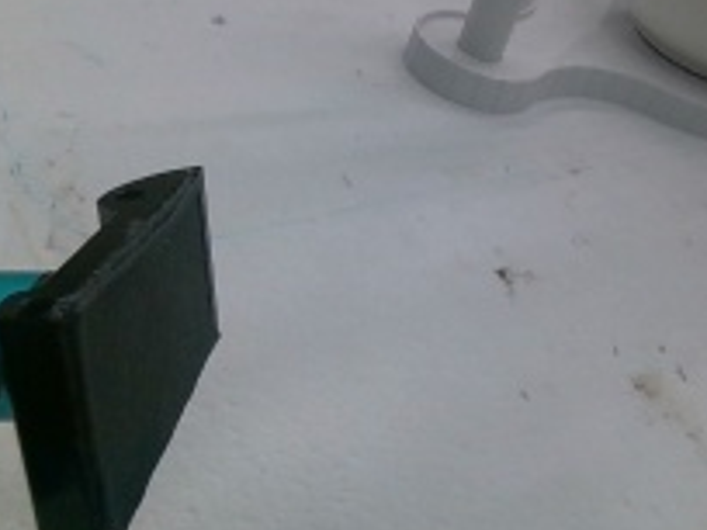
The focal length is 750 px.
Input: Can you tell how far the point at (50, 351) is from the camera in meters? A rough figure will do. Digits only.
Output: 0.07
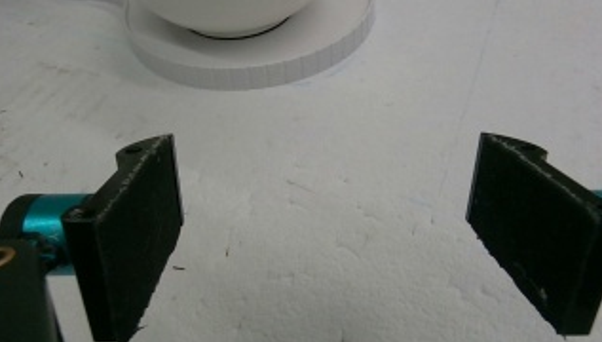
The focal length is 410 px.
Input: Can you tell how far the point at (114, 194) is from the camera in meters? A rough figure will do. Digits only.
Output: 0.08
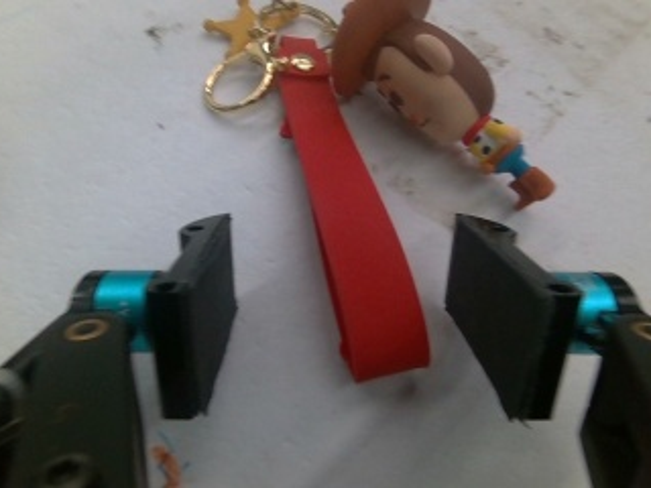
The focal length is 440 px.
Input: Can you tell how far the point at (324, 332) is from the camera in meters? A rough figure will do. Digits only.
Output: 0.11
